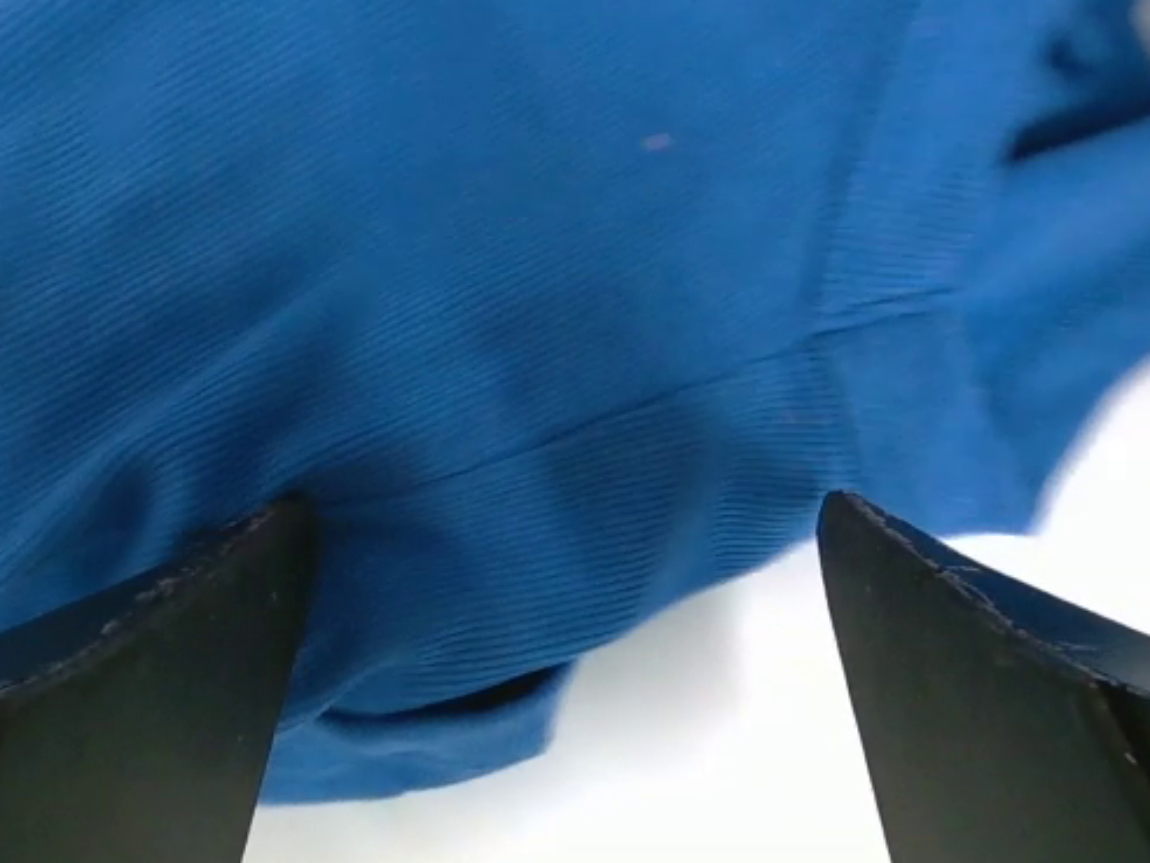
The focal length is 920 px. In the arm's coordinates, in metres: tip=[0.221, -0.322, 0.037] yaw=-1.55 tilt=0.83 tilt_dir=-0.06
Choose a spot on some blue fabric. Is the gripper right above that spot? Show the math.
Blue fabric: at (557, 206)
Where the gripper would land: (562, 520)
Offset right in the image ≈ 0.000 m
Offset up in the image ≈ 0.051 m
Image right, in the arm's axes = (cos(yaw), sin(yaw)) = (cos(-1.55), sin(-1.55)) = (0.021, -1.000)
Image up, in the arm's axes = (-sin(yaw), cos(yaw)) = (1.000, 0.021)
Move = offset right × image right + offset up × image up = 0.000 × (0.021, -1.000) + 0.051 × (1.000, 0.021) = (0.051, 0.001) m
Goal = tip + move = (0.221, -0.322) + (0.051, 0.001) = (0.272, -0.321) m
Distance to move = √(0.051² + 0.001²) = 0.051 m
Lined up (within 0.02 m)? 0.051 ≥ 0.02, so no
